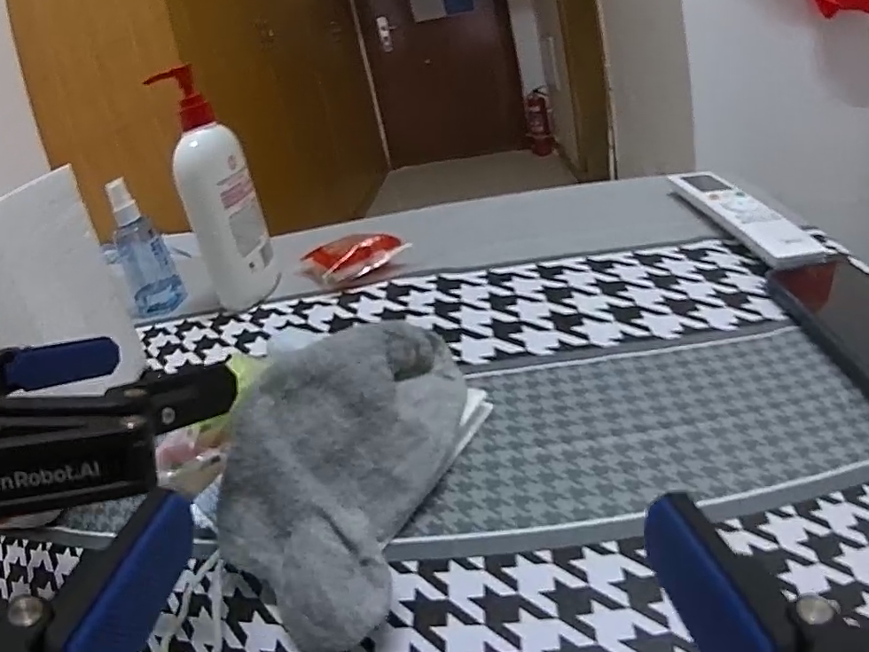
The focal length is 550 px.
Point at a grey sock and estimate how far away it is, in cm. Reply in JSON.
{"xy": [347, 462], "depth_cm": 20.1}
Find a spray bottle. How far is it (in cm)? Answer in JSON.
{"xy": [143, 267], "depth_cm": 44.2}
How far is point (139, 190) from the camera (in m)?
1.44
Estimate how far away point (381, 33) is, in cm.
334.8
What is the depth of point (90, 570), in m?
0.07
